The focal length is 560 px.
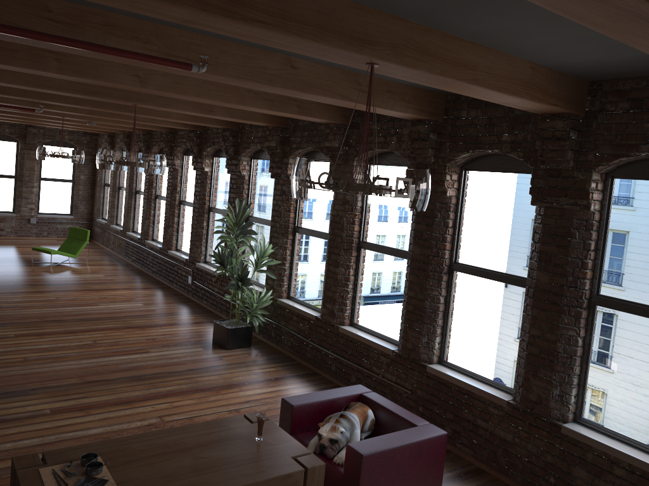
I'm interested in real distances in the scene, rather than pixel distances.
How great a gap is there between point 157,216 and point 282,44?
408 inches

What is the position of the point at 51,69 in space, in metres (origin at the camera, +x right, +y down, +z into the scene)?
(-2.34, -1.26, 4.80)

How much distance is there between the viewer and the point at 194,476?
11.3ft

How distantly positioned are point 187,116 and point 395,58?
19.6 feet

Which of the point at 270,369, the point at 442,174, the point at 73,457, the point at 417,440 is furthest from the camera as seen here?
the point at 270,369

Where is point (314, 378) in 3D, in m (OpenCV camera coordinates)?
(-0.12, 1.98, 6.91)

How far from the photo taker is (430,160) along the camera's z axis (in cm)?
554

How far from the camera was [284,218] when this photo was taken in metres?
8.02

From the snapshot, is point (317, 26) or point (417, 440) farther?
point (417, 440)

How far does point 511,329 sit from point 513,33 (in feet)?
9.22

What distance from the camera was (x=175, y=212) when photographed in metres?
11.5

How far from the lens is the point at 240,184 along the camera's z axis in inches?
361

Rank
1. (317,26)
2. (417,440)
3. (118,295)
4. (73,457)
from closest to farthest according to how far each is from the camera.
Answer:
(317,26) < (73,457) < (417,440) < (118,295)

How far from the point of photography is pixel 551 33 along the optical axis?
3208mm

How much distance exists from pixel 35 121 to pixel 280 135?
7.60m

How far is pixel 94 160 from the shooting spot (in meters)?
16.6

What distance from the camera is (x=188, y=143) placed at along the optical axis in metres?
10.3

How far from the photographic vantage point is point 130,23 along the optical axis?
3732 millimetres

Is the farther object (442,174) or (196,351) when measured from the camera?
(196,351)

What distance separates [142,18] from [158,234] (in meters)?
9.31

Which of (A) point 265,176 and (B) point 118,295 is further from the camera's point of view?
(B) point 118,295

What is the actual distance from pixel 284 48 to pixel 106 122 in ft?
28.4

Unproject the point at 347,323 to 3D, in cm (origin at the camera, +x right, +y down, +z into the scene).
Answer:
(28, 130, 687)
